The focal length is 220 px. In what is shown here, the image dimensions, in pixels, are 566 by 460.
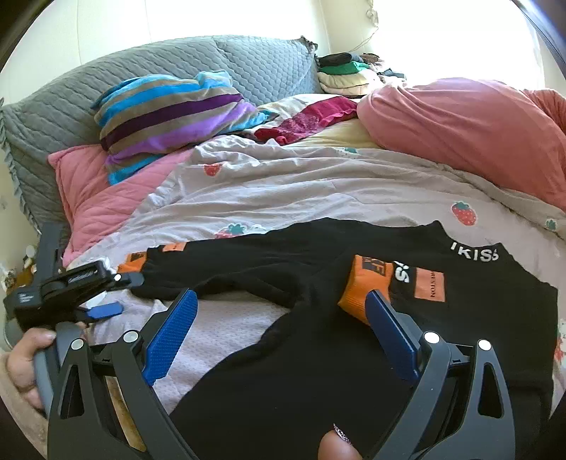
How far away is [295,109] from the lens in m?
0.828

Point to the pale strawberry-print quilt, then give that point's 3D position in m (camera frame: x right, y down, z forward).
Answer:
(283,191), at (0.004, -0.079, 0.416)

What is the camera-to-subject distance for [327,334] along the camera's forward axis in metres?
0.191

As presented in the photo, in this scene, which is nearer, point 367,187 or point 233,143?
point 367,187

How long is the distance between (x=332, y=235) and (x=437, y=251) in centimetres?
15.8

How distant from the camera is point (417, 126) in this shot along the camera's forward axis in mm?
410

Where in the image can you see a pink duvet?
(460, 124)

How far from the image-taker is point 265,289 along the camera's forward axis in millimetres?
230

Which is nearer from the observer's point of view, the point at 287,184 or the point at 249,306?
the point at 249,306

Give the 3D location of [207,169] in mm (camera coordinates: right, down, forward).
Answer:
(-183, -156, 504)

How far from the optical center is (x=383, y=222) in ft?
1.044

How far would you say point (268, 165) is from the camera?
48.8cm

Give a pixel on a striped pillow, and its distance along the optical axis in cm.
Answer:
(170, 113), 50.5 cm

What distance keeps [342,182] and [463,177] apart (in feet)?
1.020

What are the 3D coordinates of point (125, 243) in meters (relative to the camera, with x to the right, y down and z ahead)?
(-0.327, 0.024, 0.369)

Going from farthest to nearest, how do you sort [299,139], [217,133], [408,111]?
[299,139] > [217,133] > [408,111]

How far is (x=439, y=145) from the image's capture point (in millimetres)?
385

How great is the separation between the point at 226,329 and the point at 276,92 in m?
1.343

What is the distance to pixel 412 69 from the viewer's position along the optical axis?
65.32 inches

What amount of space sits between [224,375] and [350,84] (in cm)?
194.8
